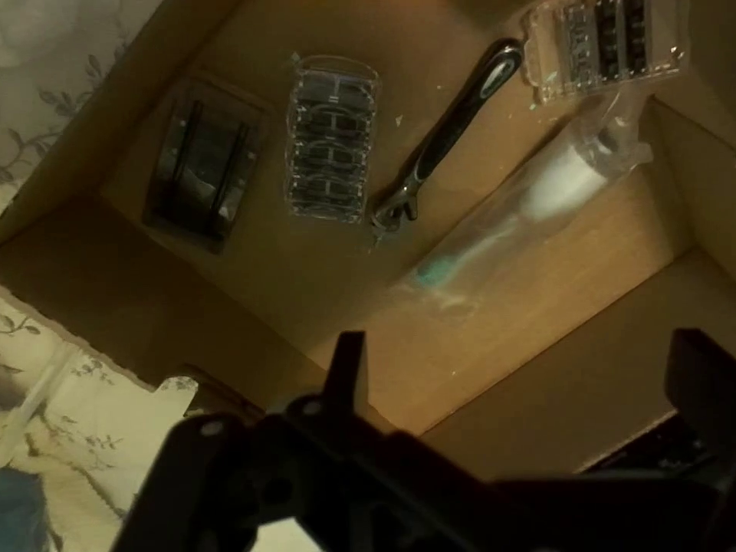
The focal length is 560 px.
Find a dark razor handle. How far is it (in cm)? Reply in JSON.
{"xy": [451, 127], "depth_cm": 30.8}
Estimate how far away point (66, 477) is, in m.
0.439
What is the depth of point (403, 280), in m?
0.360
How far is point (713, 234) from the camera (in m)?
0.303
